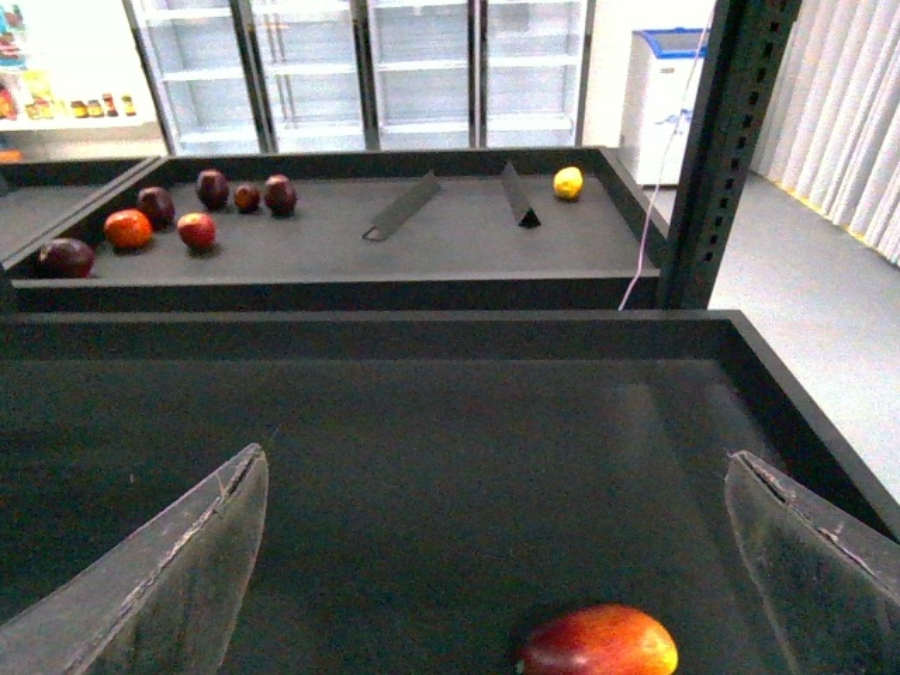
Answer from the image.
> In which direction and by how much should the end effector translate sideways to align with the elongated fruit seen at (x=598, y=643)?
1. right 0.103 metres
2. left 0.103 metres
1
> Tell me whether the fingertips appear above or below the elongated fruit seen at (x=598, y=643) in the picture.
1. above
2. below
1
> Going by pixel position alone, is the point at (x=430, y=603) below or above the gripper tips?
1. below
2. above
1
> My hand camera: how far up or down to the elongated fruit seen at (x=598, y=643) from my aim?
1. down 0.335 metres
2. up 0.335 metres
1
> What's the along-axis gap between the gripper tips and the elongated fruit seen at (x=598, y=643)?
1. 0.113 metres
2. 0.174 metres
2
